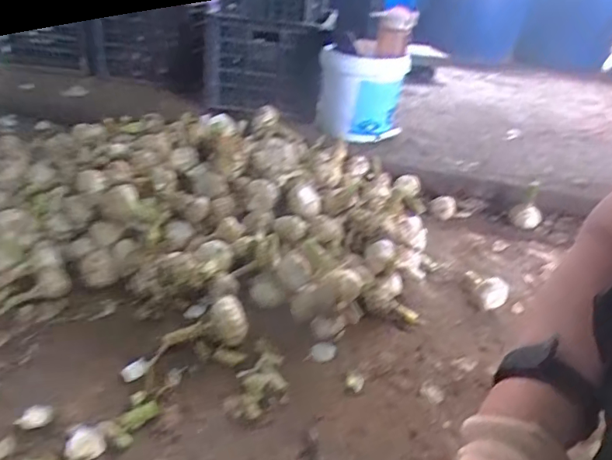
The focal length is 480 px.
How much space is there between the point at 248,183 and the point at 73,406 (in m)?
0.506

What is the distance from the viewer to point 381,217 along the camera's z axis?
0.889m

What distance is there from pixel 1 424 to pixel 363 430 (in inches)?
17.40

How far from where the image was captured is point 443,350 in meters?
0.735

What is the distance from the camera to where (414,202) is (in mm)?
1128

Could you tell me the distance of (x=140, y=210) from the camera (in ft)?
2.788

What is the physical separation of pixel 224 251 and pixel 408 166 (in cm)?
56.0

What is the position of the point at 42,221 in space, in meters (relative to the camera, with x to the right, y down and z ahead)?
(-0.465, -0.016, 0.848)

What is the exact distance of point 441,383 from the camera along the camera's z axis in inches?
26.59

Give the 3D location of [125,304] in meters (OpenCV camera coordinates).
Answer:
(-0.295, 0.122, 0.786)

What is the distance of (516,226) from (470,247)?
14.9 cm

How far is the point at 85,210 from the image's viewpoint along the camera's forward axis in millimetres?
839

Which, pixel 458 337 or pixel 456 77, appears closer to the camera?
pixel 458 337

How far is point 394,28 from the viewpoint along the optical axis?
111.5 cm

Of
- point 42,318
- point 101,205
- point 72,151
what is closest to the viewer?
point 42,318

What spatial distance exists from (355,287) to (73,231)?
494mm

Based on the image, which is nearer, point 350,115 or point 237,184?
point 237,184

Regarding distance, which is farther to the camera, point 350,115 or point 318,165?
point 350,115

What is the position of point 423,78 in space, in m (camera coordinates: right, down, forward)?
(0.456, -0.588, 1.864)

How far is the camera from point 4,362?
2.214 ft

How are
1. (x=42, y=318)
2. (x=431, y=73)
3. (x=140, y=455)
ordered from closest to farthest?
(x=140, y=455), (x=42, y=318), (x=431, y=73)

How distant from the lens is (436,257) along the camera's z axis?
3.167ft

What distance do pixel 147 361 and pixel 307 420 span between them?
0.243 m
